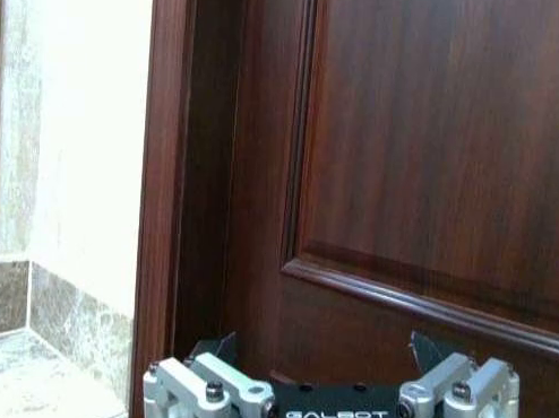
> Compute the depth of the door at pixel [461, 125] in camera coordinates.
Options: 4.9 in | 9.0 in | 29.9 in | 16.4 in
16.4 in
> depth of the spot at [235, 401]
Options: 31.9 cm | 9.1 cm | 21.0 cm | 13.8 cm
13.8 cm
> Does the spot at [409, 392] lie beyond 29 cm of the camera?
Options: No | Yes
No
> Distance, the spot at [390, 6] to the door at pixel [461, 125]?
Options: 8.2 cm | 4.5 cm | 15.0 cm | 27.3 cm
15.0 cm
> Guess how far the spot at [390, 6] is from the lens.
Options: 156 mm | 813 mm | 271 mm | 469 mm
469 mm
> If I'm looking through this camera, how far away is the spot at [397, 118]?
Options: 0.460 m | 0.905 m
0.460 m
